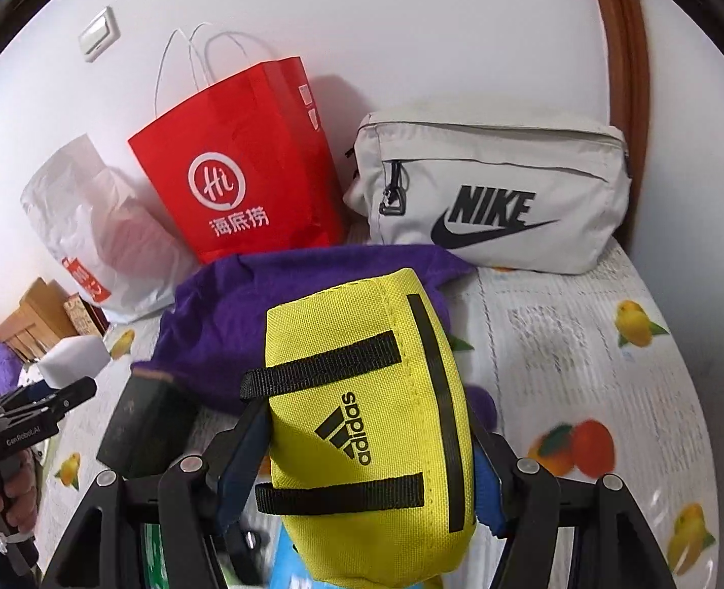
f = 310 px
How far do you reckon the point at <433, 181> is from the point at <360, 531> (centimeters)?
31.5 cm
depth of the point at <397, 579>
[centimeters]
6.7 cm
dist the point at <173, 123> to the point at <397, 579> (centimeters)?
44.3 cm
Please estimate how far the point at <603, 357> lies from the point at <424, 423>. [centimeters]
25.9 cm
